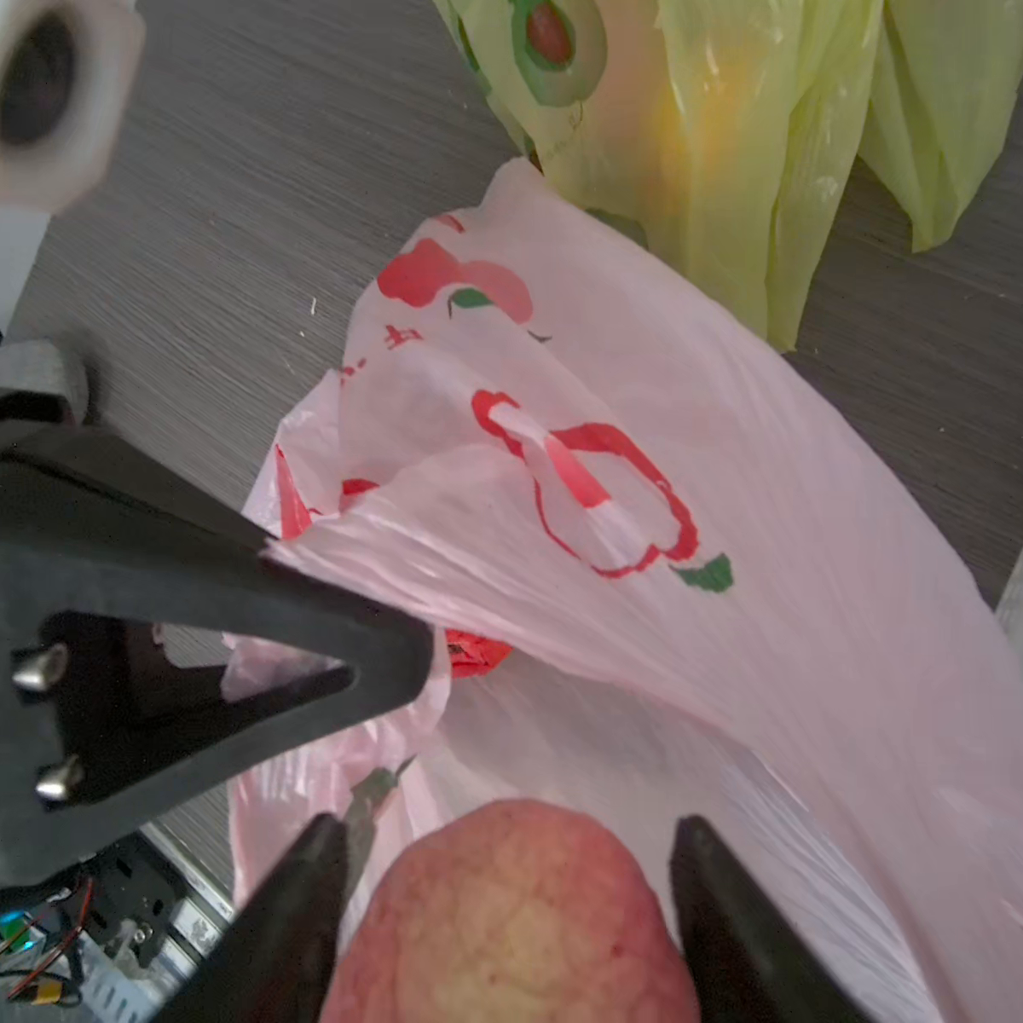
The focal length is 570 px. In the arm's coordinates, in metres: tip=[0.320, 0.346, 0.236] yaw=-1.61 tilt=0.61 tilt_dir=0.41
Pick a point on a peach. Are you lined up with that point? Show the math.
Peach: pixel (517, 921)
Where the gripper would land if lowered straight down: (529, 842)
Offset right in the image ≈ 0.004 m
Offset up in the image ≈ 0.000 m
Image right, in the arm's axes = (cos(yaw), sin(yaw)) = (cos(-1.61), sin(-1.61)) = (-0.039, -0.999)
Image up, in the arm's axes = (-sin(yaw), cos(yaw)) = (0.999, -0.039)
Move = offset right × image right + offset up × image up = 0.004 × (-0.039, -0.999) + 0.000 × (0.999, -0.039) = (0.000, -0.004) m
Goal = tip + move = (0.320, 0.346) + (0.000, -0.004) = (0.320, 0.342) m
Length of the move = √(0.000² + (-0.004)²) = 0.004 m
Lined up (within 0.02 m)? 0.004 < 0.02, so yes
